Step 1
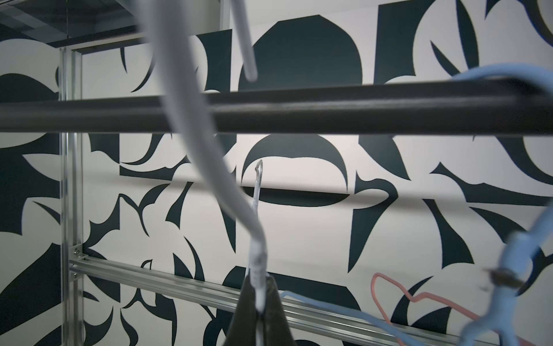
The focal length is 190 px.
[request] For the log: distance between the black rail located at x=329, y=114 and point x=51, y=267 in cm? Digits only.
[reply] 75.5
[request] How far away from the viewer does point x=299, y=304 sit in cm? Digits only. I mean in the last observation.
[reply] 38.7
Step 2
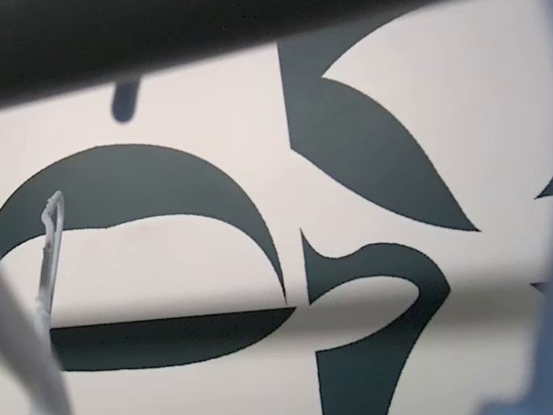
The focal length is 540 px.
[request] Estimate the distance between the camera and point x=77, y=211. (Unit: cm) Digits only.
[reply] 33.9
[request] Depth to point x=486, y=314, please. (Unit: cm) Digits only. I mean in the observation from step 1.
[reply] 31.0
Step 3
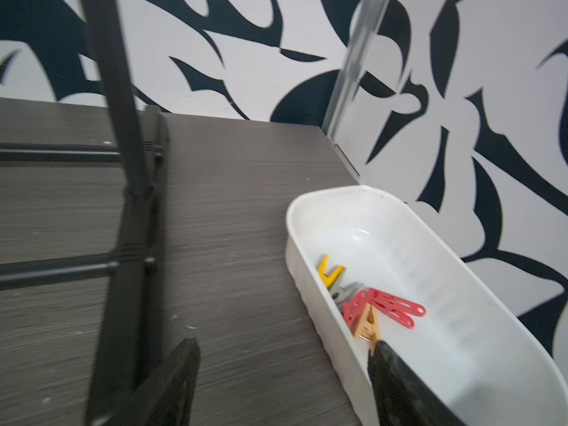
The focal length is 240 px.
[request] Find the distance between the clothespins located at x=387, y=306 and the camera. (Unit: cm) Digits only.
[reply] 24.9
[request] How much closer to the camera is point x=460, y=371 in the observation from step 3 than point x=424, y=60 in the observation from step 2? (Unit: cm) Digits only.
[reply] 11.1
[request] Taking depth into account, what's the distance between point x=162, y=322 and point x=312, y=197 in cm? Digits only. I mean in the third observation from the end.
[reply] 47.5
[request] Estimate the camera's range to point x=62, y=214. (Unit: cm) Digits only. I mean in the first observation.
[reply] 50.9
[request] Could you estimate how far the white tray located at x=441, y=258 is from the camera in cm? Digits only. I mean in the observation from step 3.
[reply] 26.2
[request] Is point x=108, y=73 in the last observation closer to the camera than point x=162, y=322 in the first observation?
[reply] yes
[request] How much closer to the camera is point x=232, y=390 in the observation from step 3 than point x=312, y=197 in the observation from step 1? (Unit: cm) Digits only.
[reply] 18.5
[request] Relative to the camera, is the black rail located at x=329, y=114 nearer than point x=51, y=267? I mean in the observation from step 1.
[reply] yes
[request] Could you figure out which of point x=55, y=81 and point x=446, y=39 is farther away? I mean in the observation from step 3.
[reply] point x=55, y=81
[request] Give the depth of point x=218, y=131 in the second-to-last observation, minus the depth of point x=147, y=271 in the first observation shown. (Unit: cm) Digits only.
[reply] -13.7
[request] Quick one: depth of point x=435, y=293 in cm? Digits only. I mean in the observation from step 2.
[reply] 34.2
